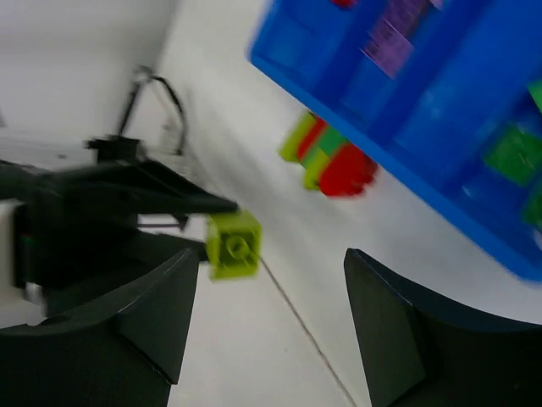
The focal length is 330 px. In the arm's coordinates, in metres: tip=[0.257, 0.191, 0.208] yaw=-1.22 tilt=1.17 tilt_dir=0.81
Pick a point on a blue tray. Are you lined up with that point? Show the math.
Blue tray: pixel (422, 80)
Where the gripper would land if lowered straight down: (447, 249)
Gap right in the picture ≈ 0.000 m
Gap up in the picture ≈ 0.147 m
Picture right, in the arm's axes = (cos(yaw), sin(yaw)) = (cos(-1.22), sin(-1.22)) = (0.344, -0.939)
Picture up, in the arm's axes = (-sin(yaw), cos(yaw)) = (0.939, 0.344)
Move = gap right × picture right + gap up × picture up = 0.000 × (0.344, -0.939) + 0.147 × (0.939, 0.344) = (0.138, 0.051) m
Goal = tip + move = (0.257, 0.191) + (0.138, 0.051) = (0.395, 0.242) m
Length of the move = √(0.138² + 0.051²) = 0.147 m
Lined up (within 0.02 m)? 0.147 ≥ 0.02, so no
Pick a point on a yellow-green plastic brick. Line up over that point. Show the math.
Yellow-green plastic brick: pixel (234, 233)
Where the gripper would land if lowered straight down: (447, 249)
Gap right in the picture ≈ -0.071 m
Gap up in the picture ≈ 0.013 m
Picture right, in the arm's axes = (cos(yaw), sin(yaw)) = (cos(-1.22), sin(-1.22)) = (0.344, -0.939)
Picture up, in the arm's axes = (-sin(yaw), cos(yaw)) = (0.939, 0.344)
Move = gap right × picture right + gap up × picture up = -0.071 × (0.344, -0.939) + 0.013 × (0.939, 0.344) = (-0.012, 0.071) m
Goal = tip + move = (0.257, 0.191) + (-0.012, 0.071) = (0.245, 0.262) m
Length of the move = √((-0.012)² + 0.071²) = 0.072 m
Already lined up (within 0.02 m)? 0.072 ≥ 0.02, so no
